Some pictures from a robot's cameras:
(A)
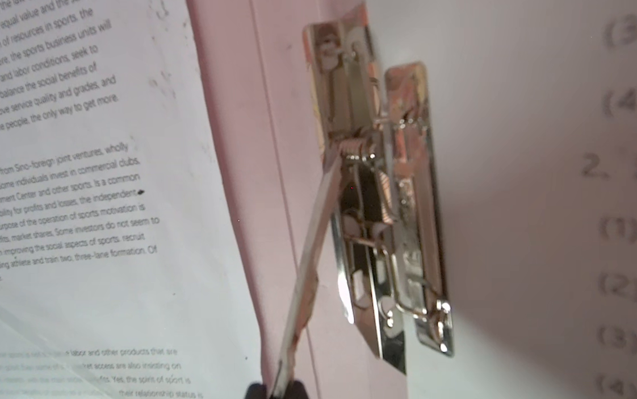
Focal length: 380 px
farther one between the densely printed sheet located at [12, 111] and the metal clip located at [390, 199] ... The densely printed sheet.
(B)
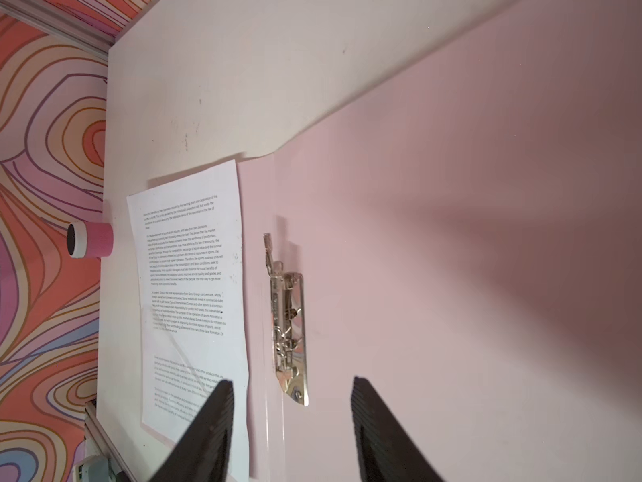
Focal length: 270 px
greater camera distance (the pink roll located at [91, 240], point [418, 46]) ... The pink roll located at [91, 240].
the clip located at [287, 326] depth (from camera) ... 23.4 centimetres.
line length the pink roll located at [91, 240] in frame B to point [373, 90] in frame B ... 52.0 centimetres.
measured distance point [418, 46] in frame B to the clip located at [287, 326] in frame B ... 21.4 centimetres.
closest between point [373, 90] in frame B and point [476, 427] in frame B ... Point [476, 427] in frame B.
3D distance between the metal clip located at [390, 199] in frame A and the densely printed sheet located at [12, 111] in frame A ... 14.9 centimetres.
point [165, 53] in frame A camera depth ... 12.4 centimetres.
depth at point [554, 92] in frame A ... 7.5 centimetres.
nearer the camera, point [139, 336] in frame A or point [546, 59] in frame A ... Point [546, 59] in frame A.
